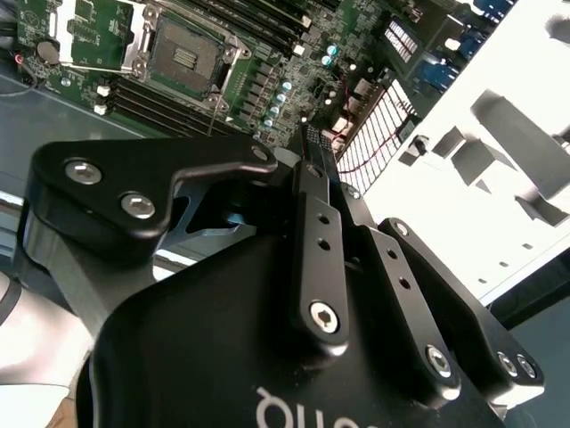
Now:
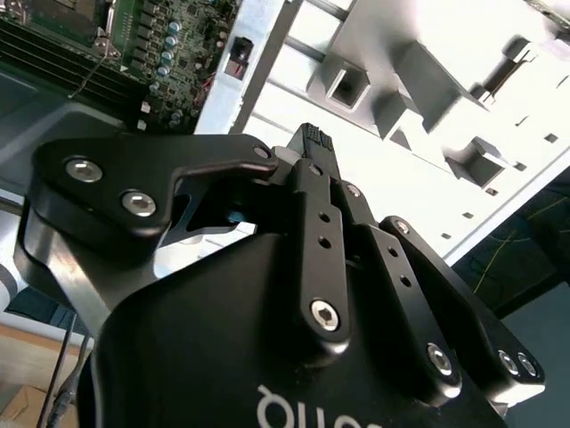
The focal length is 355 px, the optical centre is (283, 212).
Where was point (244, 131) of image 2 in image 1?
hidden
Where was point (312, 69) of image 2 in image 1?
[402, 119]
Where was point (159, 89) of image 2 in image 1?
[260, 137]
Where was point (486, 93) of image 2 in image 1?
[565, 142]
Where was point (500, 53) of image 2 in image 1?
out of view
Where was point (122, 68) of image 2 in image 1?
[227, 118]
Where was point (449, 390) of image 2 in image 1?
on the gripper
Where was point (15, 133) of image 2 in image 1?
hidden
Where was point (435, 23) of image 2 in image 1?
[523, 82]
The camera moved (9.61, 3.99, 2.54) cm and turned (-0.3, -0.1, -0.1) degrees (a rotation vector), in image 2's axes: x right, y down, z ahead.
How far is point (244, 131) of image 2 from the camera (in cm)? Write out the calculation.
Same point in image 1: hidden, so can't triangulate
Estimated depth ≈ 38.1 cm
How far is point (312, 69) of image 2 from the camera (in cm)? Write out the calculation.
Same point in image 1: (402, 119)
Lens distortion: small
With the camera's turn undone = (402, 119) rotated by (0.3, 0.1, 0.1) degrees = (403, 117)
Parallax in x = 403 - 312 = 91 px
Pixels from centre = 403 - 283 = 120 px
Depth = (focal length · move right - pixels from centre · move ahead) / parallax = (355 · 9.61 - 120 · 2.54) / 91 = (3411.55 - 304.8) / 91 = 3106.75 / 91 = 34.1 cm
